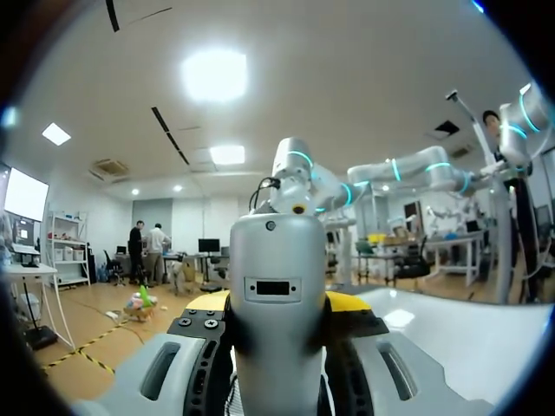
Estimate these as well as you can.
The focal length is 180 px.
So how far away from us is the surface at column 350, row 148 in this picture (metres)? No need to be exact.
3.17 m, roughly.
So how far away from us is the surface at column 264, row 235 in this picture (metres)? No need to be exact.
0.08 m, roughly.
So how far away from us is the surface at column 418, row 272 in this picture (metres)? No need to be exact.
1.83 m, roughly.
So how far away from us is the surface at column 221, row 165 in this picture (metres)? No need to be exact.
3.50 m, roughly.
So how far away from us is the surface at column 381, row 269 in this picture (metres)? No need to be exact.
3.56 m, roughly.
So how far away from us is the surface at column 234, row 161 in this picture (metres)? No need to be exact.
3.38 m, roughly.
